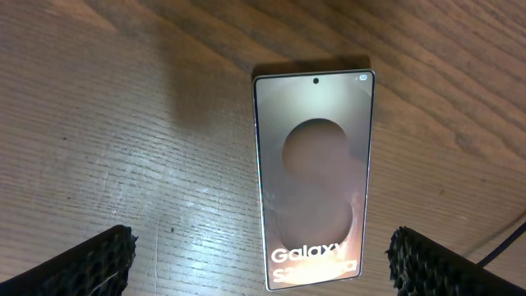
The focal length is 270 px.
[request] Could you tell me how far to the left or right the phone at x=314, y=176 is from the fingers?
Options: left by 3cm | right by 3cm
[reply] right by 3cm
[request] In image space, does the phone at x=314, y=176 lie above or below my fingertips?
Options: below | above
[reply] above
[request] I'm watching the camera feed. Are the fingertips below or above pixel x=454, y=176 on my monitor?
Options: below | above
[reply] below
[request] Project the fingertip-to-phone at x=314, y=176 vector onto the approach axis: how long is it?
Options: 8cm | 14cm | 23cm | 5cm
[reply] 8cm
